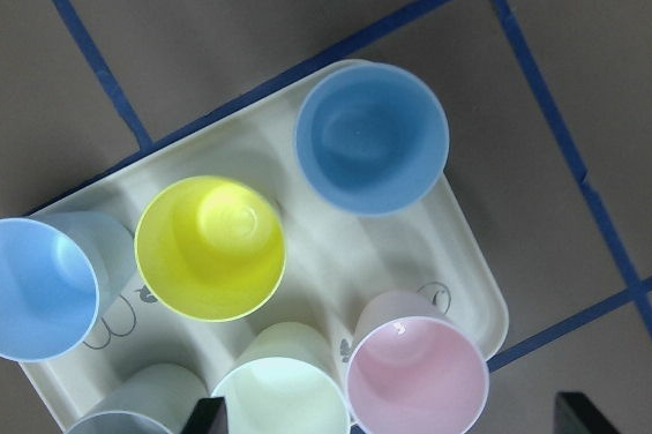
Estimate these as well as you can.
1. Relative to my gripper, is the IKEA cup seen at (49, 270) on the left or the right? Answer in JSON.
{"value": "left"}
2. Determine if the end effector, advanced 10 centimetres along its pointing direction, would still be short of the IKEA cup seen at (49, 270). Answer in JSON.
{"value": true}
